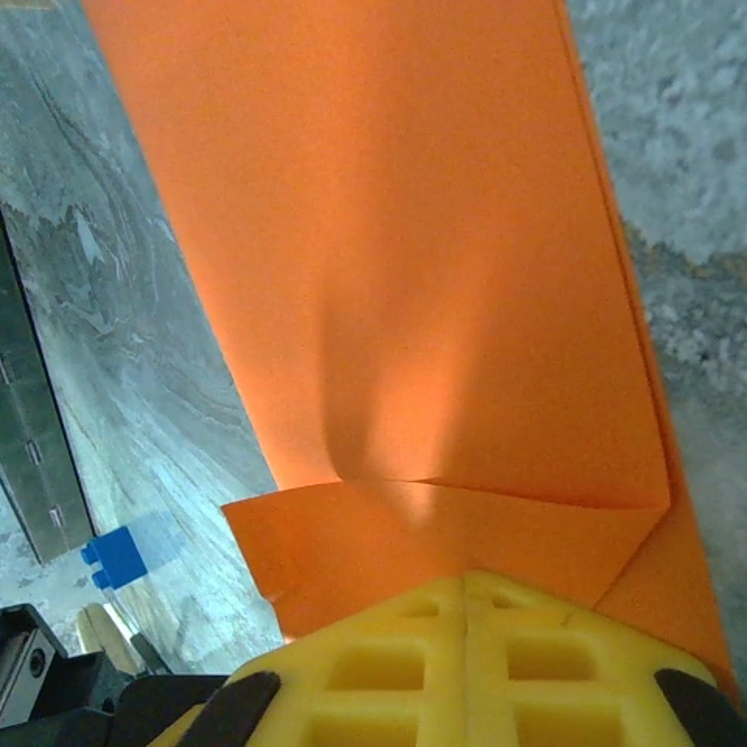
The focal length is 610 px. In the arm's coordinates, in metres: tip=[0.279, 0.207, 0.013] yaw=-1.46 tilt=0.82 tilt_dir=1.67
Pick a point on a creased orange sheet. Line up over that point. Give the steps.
Creased orange sheet: at (382, 175)
Going straight down, the gripper lands at: (477, 597)
Error right in the picture ≈ -0.014 m
Error up in the picture ≈ 0.063 m
Picture right, in the arm's axes = (cos(yaw), sin(yaw)) = (cos(-1.46), sin(-1.46)) = (0.111, -0.994)
Picture up, in the arm's axes = (-sin(yaw), cos(yaw)) = (0.994, 0.111)
Move = error right · picture right + error up · picture up = -0.014 · (0.111, -0.994) + 0.063 · (0.994, 0.111) = (0.061, 0.021) m
New position = tip + move = (0.279, 0.207) + (0.061, 0.021) = (0.340, 0.228) m
Length of the move = √(0.061² + 0.021²) = 0.065 m
Lined up before the move (within 0.02 m)? 0.065 ≥ 0.02, so no
